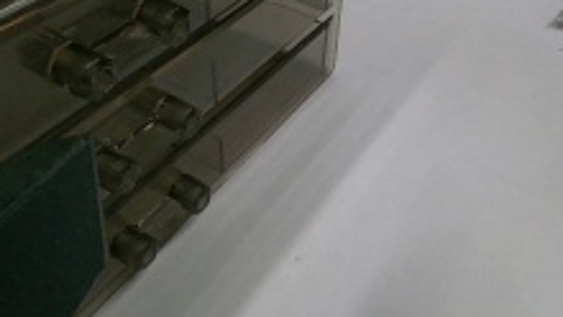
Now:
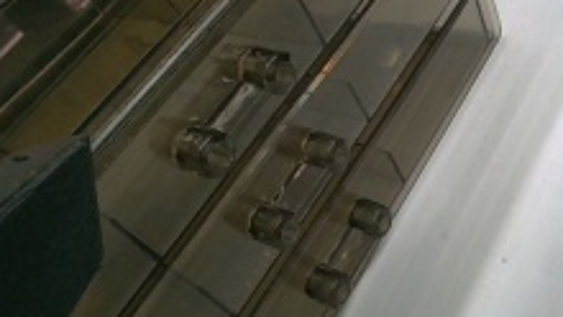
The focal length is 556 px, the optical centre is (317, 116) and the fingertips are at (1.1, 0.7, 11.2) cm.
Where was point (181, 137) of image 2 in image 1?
[62, 51]
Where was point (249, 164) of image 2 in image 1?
[107, 104]
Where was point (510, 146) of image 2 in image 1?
[321, 166]
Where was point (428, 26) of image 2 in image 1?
[279, 46]
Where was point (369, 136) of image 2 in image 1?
[210, 120]
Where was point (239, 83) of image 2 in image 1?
[130, 21]
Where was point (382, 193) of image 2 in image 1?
[203, 175]
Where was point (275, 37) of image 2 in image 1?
out of view
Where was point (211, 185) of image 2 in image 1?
[77, 105]
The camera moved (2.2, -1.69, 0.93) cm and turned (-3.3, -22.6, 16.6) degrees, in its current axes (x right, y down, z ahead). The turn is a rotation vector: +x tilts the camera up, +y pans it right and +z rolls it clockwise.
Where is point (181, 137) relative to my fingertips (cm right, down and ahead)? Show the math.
In image 1: (62, 51)
Lens distortion: small
Corrected for the turn = (62, 51) rotated by (3.3, 22.6, -16.6) degrees = (283, 65)
Disparity in x = 283 - 181 = 102 px
Pixels from centre = 283 - 317 = -34 px
Depth = (focal length * move right - pixels from centre * move ahead) / disparity = (556 * 2.2 - (-34) * 0.93) / 102 = (1223.2 - (-31.62)) / 102 = 1254.82 / 102 = 12.3 cm
Right of the camera = (x - centre x) * depth / focal length = (181 - 317) * 12.3 / 556 = -3.0 cm
Down from the camera = (y - centre y) * depth / focal length = (137 - 116) * 12.3 / 556 = 0.5 cm
Offset = (right, down, depth) - fingertips = (-3.0, 0.5, 12.3) - (1.1, 0.7, 11.2) = (-4.1, -0.2, 1.1) cm
Between the fingers? maybe
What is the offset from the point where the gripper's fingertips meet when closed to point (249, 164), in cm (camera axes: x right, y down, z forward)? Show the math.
In image 1: (107, 104)
Lens distortion: small
Corrected for the turn = (107, 104) rotated by (3.3, 22.6, -16.6) degrees = (333, 100)
Disparity in x = 333 - 249 = 84 px
Pixels from centre = 333 - 317 = 16 px
Depth = (focal length * move right - pixels from centre * move ahead) / disparity = (556 * 2.2 - 16 * 0.93) / 84 = (1223.2 - 14.88) / 84 = 1208.32 / 84 = 14.4 cm
Right of the camera = (x - centre x) * depth / focal length = (249 - 317) * 14.4 / 556 = -1.8 cm
Down from the camera = (y - centre y) * depth / focal length = (164 - 116) * 14.4 / 556 = 1.2 cm
Offset = (right, down, depth) - fingertips = (-1.8, 1.2, 14.4) - (1.1, 0.7, 11.2) = (-2.9, 0.5, 3.2) cm
Between the fingers? no
